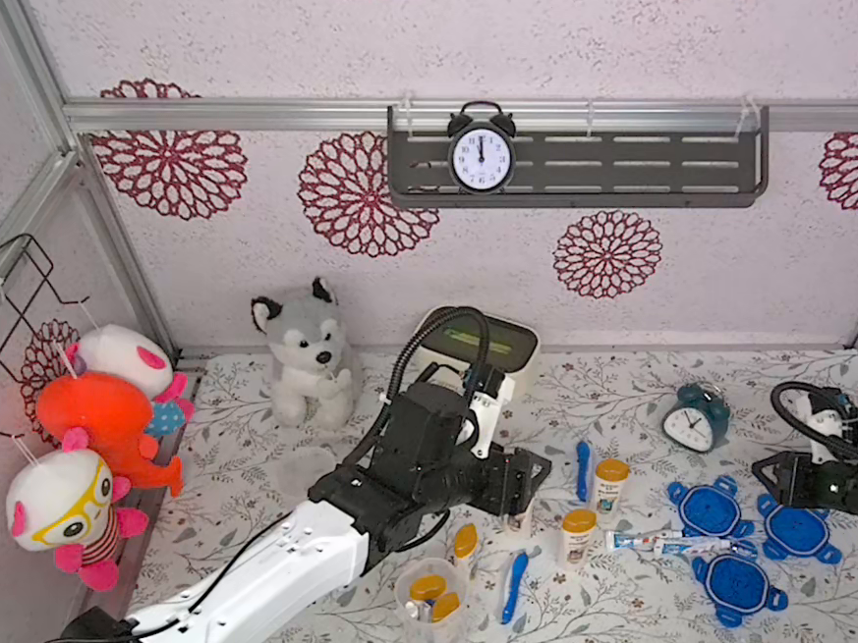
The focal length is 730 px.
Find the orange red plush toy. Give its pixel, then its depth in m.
(110, 408), 0.907 m
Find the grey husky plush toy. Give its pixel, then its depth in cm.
(314, 371), 101.7 cm
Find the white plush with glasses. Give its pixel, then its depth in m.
(64, 499), 0.817 m
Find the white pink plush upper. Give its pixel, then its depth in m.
(112, 349), 0.957 m
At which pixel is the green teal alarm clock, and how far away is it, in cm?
(698, 420), 107.0 cm
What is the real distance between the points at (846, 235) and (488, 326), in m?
0.569
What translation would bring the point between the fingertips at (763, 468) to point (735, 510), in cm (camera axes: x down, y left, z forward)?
6.4, 1.7, 5.6
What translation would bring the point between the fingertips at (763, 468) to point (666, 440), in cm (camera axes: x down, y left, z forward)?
-3.4, 9.5, 13.4
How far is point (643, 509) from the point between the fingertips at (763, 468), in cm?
17.2
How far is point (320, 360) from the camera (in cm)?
101.2
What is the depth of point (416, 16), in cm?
87.1
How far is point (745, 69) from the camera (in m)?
0.925
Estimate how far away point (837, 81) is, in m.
0.939
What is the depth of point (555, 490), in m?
1.068
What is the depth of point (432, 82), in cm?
92.8
